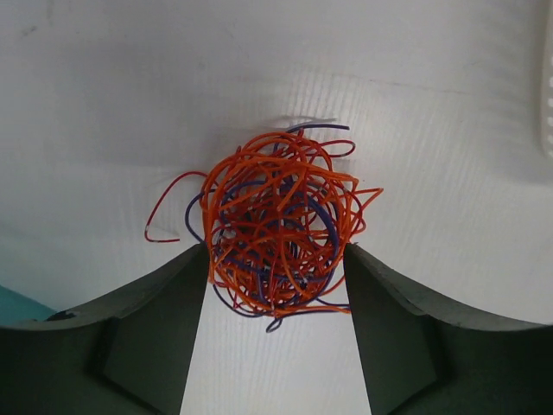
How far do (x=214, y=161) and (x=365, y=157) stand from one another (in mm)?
86

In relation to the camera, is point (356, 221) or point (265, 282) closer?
point (265, 282)

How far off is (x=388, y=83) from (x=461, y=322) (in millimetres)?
148

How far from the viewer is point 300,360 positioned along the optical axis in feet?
0.853

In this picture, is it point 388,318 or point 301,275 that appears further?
point 301,275

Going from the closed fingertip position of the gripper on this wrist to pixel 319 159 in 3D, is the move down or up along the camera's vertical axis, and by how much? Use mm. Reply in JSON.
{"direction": "up", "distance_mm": 48}

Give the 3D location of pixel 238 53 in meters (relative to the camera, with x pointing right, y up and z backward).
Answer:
(-0.013, 0.079, -0.161)

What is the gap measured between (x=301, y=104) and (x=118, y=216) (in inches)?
4.68

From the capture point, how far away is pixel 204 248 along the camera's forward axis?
14.6 cm

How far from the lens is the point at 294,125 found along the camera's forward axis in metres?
0.180

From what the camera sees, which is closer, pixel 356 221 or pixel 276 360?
pixel 356 221

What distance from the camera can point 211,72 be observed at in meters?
0.164

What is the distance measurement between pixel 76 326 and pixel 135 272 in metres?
0.154

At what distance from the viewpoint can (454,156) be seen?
199mm

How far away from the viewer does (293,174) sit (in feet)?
0.534

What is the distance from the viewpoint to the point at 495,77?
7.13 inches

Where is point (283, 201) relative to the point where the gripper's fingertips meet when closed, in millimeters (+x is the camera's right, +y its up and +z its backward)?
(10, 24, -7)

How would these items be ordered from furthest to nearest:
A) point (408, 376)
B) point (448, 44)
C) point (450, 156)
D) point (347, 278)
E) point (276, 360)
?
point (276, 360)
point (450, 156)
point (448, 44)
point (347, 278)
point (408, 376)

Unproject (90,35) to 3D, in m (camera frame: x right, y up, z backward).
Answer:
(-0.079, 0.083, -0.151)

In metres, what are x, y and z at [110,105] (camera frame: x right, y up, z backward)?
(-0.076, 0.055, -0.165)

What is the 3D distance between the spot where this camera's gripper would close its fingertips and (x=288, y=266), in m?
0.022

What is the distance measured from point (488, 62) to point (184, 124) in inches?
6.67

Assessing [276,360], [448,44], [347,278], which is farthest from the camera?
[276,360]

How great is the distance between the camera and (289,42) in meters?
0.162

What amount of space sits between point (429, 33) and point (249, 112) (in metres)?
0.102

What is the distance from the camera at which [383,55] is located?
0.556ft

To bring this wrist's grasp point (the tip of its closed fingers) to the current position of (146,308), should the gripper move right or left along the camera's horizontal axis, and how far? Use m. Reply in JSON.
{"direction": "left", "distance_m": 0.027}
